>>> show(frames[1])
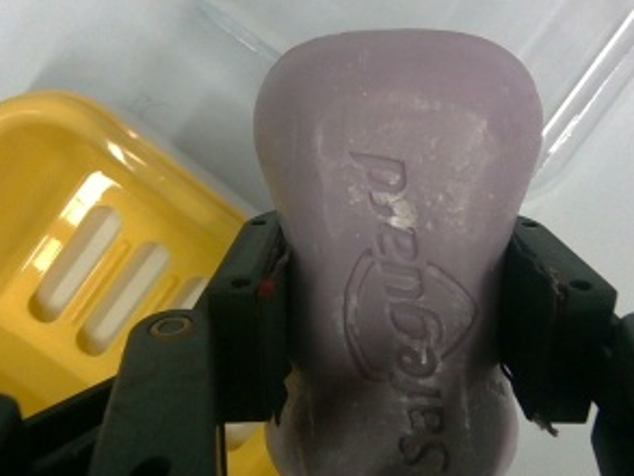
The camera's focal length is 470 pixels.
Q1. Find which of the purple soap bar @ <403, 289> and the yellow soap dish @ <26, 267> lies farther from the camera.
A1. The yellow soap dish.

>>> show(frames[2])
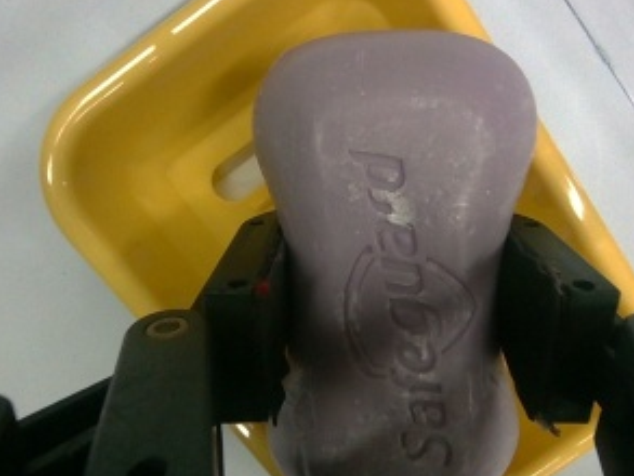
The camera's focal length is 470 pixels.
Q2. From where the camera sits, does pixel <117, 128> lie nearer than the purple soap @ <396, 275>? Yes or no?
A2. No.

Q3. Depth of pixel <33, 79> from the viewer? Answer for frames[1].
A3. 14.8 cm.

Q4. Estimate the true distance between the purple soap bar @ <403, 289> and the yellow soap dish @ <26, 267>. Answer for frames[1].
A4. 12.4 cm.

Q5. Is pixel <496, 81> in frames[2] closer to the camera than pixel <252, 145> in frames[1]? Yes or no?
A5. Yes.

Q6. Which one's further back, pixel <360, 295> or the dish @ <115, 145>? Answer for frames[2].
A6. The dish @ <115, 145>.

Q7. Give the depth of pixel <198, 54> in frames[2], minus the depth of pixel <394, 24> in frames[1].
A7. -4.4 cm.

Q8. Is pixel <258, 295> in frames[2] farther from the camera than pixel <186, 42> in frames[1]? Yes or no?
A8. No.

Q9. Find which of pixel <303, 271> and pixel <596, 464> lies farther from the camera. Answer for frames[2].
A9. Pixel <596, 464>.

